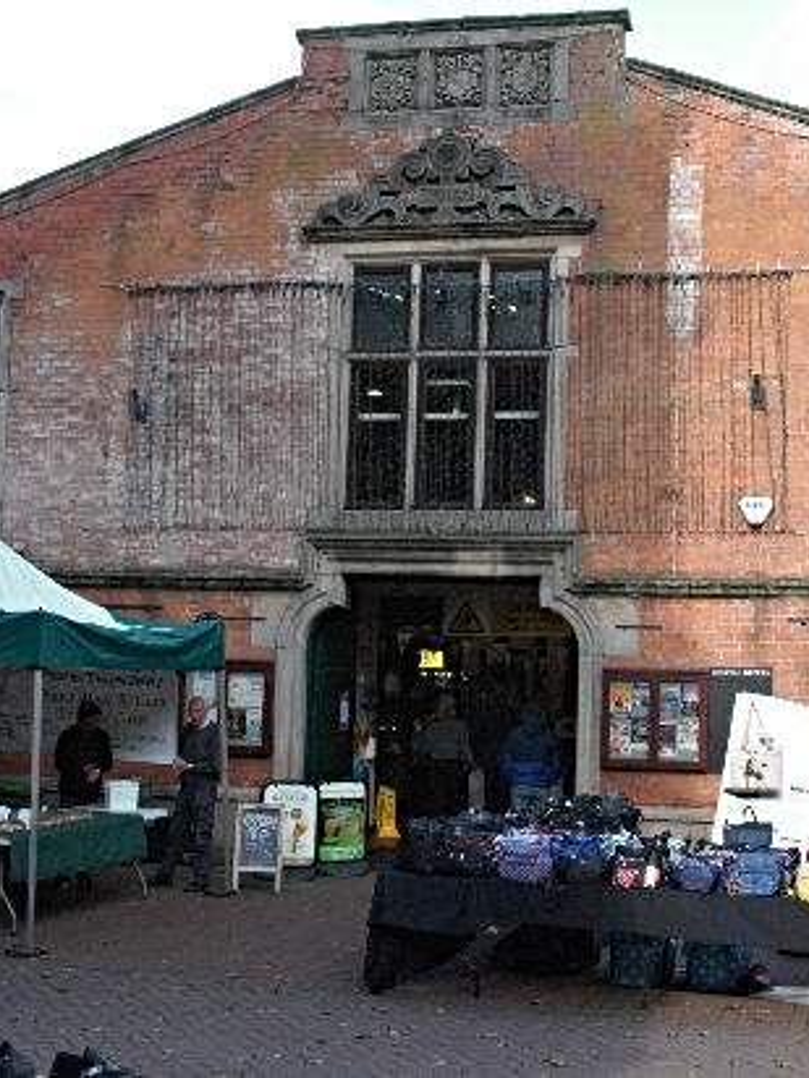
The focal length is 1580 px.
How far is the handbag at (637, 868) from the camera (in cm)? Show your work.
Opposite edges: (611, 868), (664, 868)
True size ≈ 30.3 cm
Size in pixels = 664 − 611 = 53 px
Distance from the camera = focal length × true size ÷ size in pixels = 1580 × 30.3 ÷ 53 = 903.3 cm
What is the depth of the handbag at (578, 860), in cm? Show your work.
Opposite edges: (554, 861), (610, 861)
True size ≈ 32.3 cm
Size in pixels = 610 − 554 = 56 px
Distance from the camera = focal length × true size ÷ size in pixels = 1580 × 32.3 ÷ 56 = 911.3 cm
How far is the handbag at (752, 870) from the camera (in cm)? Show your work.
Opposite edges: (727, 873), (785, 873)
True size ≈ 33.1 cm
Size in pixels = 785 − 727 = 58 px
Distance from the camera = focal length × true size ÷ size in pixels = 1580 × 33.1 ÷ 58 = 901.7 cm
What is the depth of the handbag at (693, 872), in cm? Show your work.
Opposite edges: (669, 874), (724, 874)
True size ≈ 31.2 cm
Size in pixels = 724 − 669 = 55 px
Distance from the camera = focal length × true size ÷ size in pixels = 1580 × 31.2 ÷ 55 = 896.3 cm
